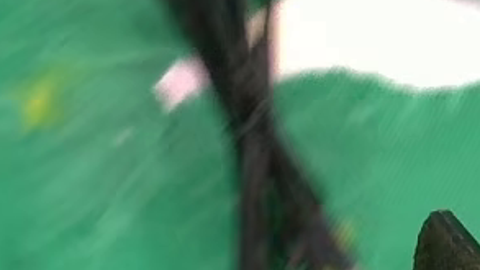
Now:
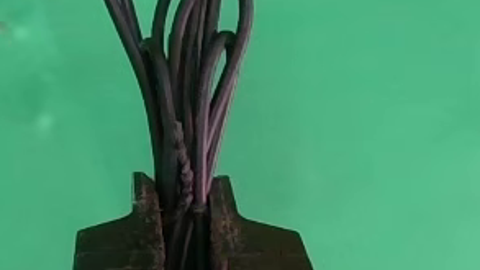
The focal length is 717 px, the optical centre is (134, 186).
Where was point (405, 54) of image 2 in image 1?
out of view
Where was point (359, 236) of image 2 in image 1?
out of view
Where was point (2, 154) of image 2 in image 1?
out of view
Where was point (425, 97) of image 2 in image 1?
out of view
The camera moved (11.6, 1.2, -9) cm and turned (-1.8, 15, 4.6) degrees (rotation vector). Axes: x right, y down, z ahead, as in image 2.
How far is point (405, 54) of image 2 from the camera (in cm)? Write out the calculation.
Same point in image 1: out of view, so can't triangulate
Estimated depth: about 37.0 cm
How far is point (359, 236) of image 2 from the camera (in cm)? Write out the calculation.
Same point in image 1: out of view, so can't triangulate
Estimated depth: about 36.6 cm
